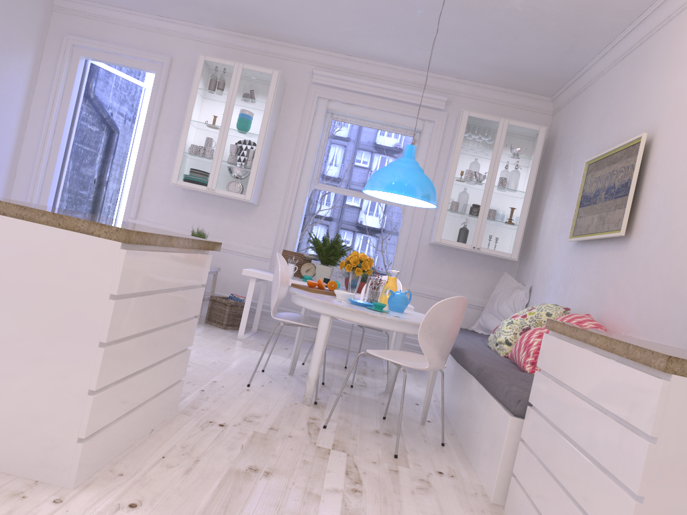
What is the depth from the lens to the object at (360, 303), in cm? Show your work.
Edges: (348, 300), (373, 306)
Real span parallel to the image plane ≈ 16.7 cm
Span in the image = √((373 - 348)² + (306 - 300)²) = 26 px
Focal length ≈ 590 px
Distance from the camera = focal length · real span / span in the image = 590 · 16.7 / 26 = 379.0 cm
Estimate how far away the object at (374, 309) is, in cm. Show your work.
Edges: (366, 308), (389, 310)
Real span parallel to the image plane ≈ 14.8 cm
Span in the image = √((389 - 366)² + (310 - 308)²) = 23 px
Distance from the camera = focal length · real span / span in the image = 590 · 14.8 / 23 = 379.7 cm
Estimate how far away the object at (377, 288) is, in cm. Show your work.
Edges: (379, 273), (368, 302)
Real span parallel to the image plane ≈ 20.8 cm
Span in the image = √((379 - 368)² + (302 - 273)²) = 31 px
Distance from the camera = focal length · real span / span in the image = 590 · 20.8 / 31 = 395.9 cm
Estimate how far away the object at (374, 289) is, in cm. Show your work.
Edges: (378, 275), (368, 302)
Real span parallel to the image plane ≈ 20.1 cm
Span in the image = √((378 - 368)² + (302 - 275)²) = 29 px
Distance from the camera = focal length · real span / span in the image = 590 · 20.1 / 29 = 408.9 cm
